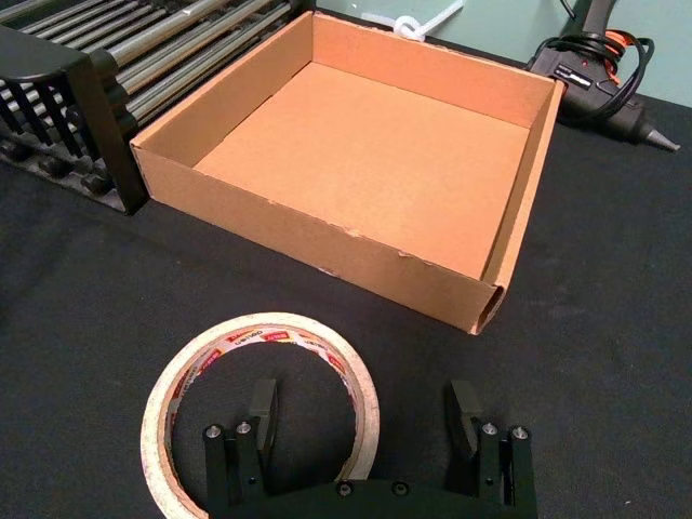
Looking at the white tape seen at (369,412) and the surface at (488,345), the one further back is the surface at (488,345).
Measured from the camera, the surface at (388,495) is 116 mm away.
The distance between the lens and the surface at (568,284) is 228 mm.
